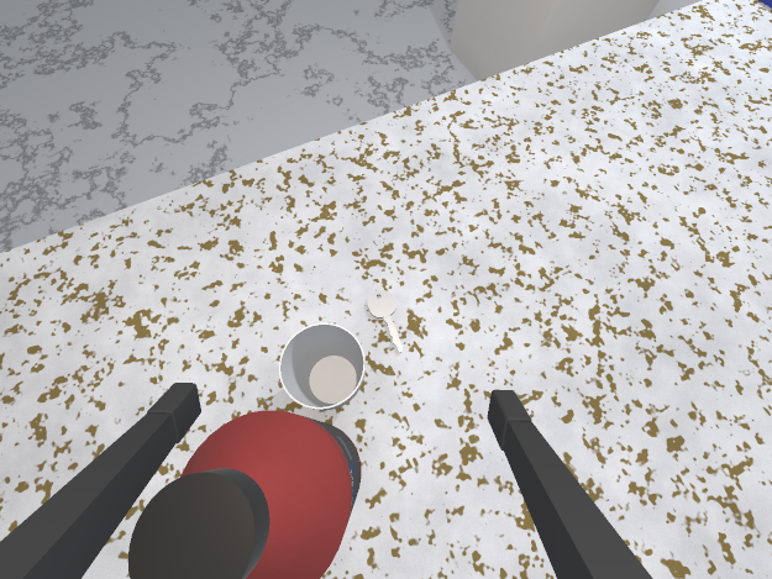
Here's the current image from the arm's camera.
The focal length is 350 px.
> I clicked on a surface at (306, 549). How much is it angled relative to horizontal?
59 degrees.
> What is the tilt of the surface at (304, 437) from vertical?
31 degrees.
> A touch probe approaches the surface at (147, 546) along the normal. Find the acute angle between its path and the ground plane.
90 degrees.
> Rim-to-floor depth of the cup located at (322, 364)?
2.3 inches.
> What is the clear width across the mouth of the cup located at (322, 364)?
2.0 inches.
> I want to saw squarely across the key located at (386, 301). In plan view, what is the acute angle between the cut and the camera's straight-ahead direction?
70 degrees.
